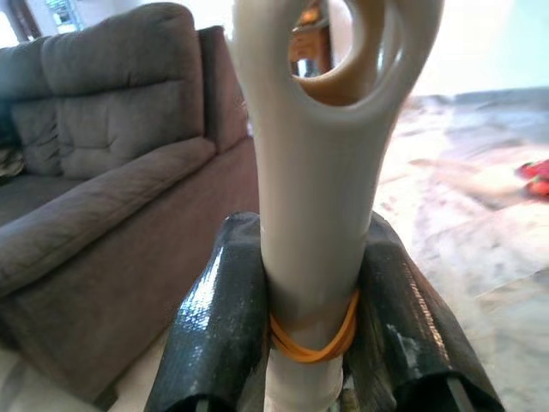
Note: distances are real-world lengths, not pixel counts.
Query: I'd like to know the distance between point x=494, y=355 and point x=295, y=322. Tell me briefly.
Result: Best guess: 102.4 cm.
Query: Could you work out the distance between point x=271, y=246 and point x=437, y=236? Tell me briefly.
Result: ~140.0 cm
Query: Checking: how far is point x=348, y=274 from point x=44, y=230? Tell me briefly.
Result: About 93.0 cm, straight-line.
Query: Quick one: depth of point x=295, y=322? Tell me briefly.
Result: Maybe 6.9 cm.
